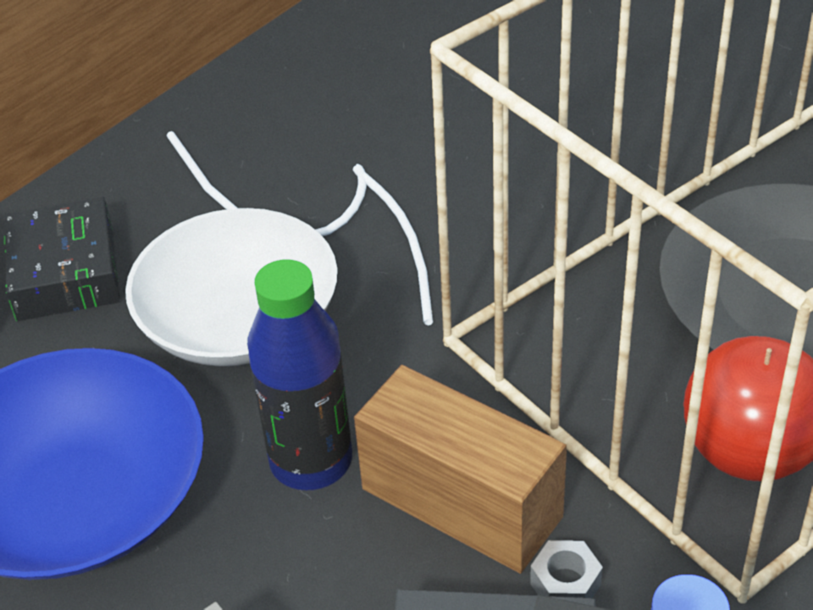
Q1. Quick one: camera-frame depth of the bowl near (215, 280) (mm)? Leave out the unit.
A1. 925

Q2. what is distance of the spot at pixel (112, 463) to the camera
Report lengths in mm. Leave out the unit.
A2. 825

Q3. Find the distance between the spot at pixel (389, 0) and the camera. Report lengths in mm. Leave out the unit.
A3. 1150

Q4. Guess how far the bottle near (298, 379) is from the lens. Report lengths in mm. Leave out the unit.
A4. 742

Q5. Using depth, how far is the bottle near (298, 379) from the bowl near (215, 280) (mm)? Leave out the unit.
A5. 203

